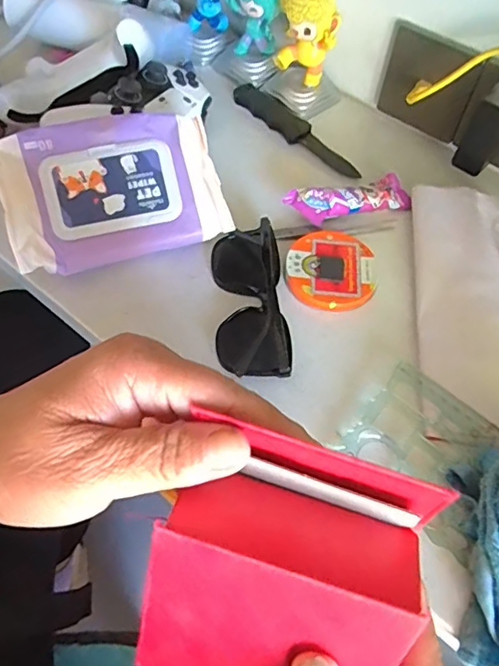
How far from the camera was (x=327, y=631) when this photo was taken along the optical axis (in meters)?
0.182

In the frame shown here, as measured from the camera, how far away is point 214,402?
18.6 cm

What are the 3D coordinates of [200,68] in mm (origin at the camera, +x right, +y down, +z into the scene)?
(-54, -287, 576)

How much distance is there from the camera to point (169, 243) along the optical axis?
0.411 metres

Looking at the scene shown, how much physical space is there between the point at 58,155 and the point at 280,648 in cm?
34.6

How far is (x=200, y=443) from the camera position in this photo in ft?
0.586

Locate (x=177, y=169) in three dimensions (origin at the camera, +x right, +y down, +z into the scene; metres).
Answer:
(-0.053, -0.122, 0.394)

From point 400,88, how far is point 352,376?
0.970ft

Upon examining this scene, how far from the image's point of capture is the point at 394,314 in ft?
1.373

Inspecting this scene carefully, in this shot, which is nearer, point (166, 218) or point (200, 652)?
point (200, 652)

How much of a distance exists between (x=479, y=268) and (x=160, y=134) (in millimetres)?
271

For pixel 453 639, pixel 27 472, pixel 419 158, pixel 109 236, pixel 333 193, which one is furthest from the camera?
pixel 419 158

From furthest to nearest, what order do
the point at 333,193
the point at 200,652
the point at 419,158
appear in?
1. the point at 419,158
2. the point at 333,193
3. the point at 200,652

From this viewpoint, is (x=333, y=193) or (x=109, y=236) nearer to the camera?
(x=109, y=236)

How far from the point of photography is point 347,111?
547mm

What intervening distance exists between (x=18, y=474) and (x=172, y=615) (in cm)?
7.9

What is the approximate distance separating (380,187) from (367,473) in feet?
1.158

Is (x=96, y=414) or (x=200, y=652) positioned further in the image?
(x=200, y=652)

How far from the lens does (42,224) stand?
0.384 meters

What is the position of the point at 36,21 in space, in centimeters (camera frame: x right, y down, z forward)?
(-20.7, -30.3, 51.6)

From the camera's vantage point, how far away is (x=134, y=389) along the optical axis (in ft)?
0.603

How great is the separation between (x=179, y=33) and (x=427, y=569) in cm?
54.2

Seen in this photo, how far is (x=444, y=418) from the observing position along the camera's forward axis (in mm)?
367
